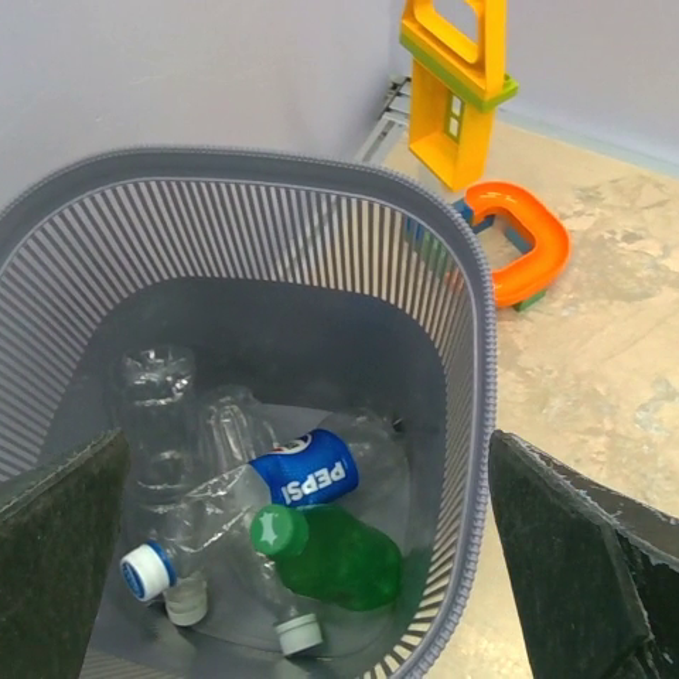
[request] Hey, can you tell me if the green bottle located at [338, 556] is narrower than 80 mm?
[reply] Yes.
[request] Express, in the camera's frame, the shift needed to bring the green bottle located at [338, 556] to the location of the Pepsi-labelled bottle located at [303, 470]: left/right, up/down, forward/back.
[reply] 25 mm left, 49 mm up, 35 mm forward.
